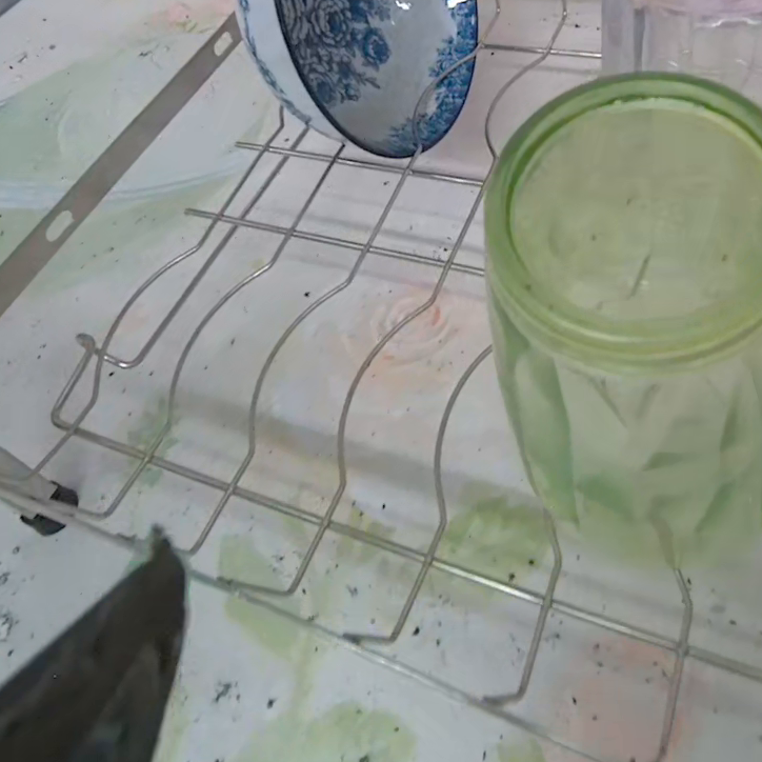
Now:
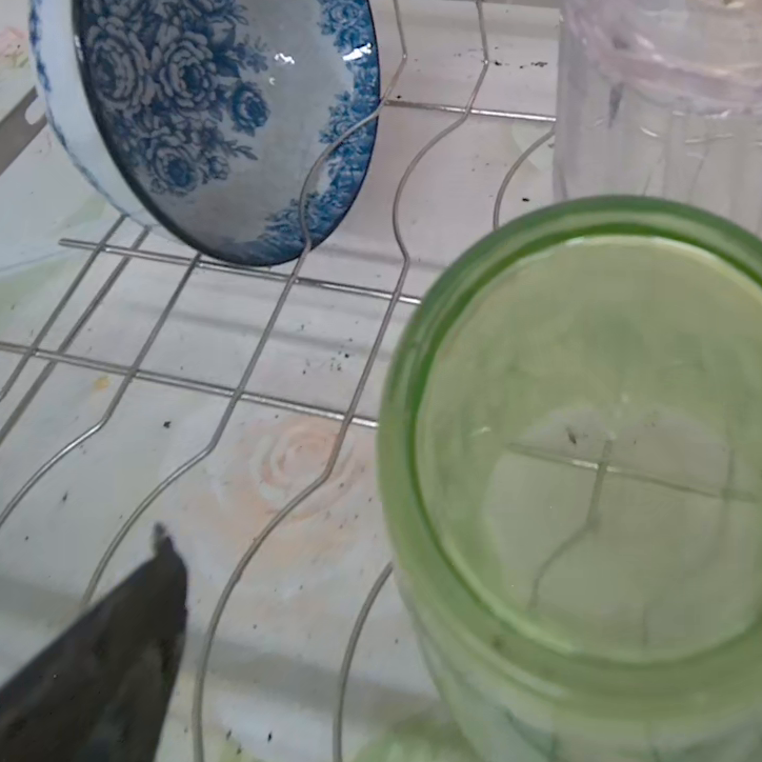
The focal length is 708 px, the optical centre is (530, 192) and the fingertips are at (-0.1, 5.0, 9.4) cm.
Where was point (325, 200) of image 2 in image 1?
[433, 119]
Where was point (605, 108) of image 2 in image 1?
[633, 26]
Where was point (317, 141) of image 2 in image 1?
[427, 75]
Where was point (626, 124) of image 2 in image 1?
[648, 36]
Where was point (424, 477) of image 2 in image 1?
[516, 239]
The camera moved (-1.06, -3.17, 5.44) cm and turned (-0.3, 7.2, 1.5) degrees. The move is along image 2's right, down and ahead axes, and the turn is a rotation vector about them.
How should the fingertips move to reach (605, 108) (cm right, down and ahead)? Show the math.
Same point in image 1: (633, 26)
Lens distortion: small, but non-square pixels can throw off triangulation
Depth by eye ≈ 13.7 cm
Right of the camera = (x - centre x) × depth / focal length = (605 - 530) × 13.7 / 708 = 1.5 cm
Down from the camera = (y - centre y) × depth / focal length = (108 - 192) × 13.7 / 708 = -1.6 cm
From the fingertips = (right, down, depth) - fingertips = (1.5, -1.6, 13.7) - (-0.1, 5.0, 9.4) = (1.6, -6.6, 4.3) cm
Is that point where the fingertips would close? no
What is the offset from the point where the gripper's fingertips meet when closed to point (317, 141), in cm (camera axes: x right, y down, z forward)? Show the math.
Same point in image 1: (427, 75)
Lens distortion: small, but non-square pixels can throw off triangulation
Depth by eye ≈ 25.7 cm
Right of the camera = (x - centre x) × depth / focal length = (317 - 530) × 25.7 / 708 = -7.7 cm
Down from the camera = (y - centre y) × depth / focal length = (141 - 192) × 25.7 / 708 = -1.9 cm
From the fingertips = (right, down, depth) - fingertips = (-7.7, -1.9, 25.7) - (-0.1, 5.0, 9.4) = (-7.6, -6.9, 16.3) cm
Is that point where the fingertips would close? no
